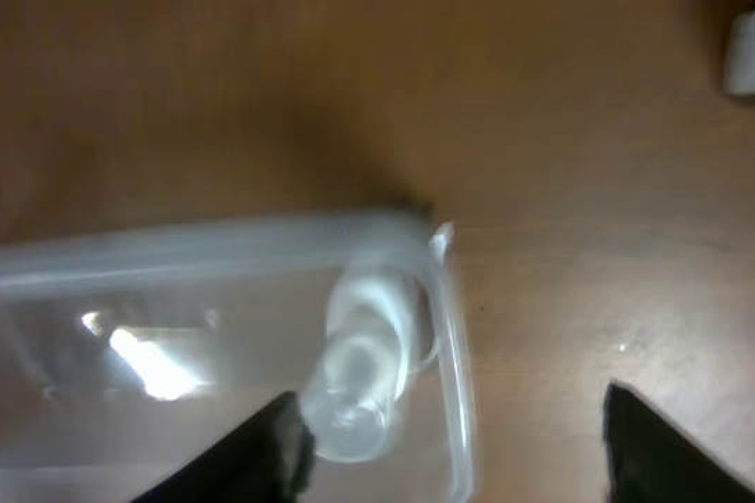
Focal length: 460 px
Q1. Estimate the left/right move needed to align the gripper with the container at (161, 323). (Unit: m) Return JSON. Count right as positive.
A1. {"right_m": -0.182}

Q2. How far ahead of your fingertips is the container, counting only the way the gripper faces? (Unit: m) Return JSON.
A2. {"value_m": 0.178}

